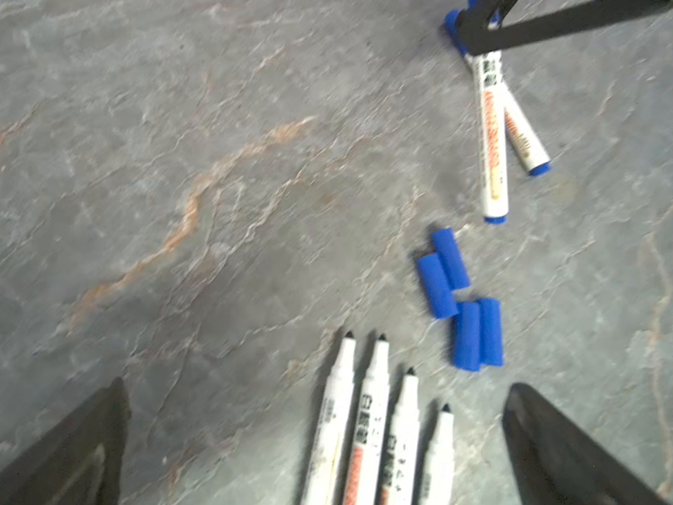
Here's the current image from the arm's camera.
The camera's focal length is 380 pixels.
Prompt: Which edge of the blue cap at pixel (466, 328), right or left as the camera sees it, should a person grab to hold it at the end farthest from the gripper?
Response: Right

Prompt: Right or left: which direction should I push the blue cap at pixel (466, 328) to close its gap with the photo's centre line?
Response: Left

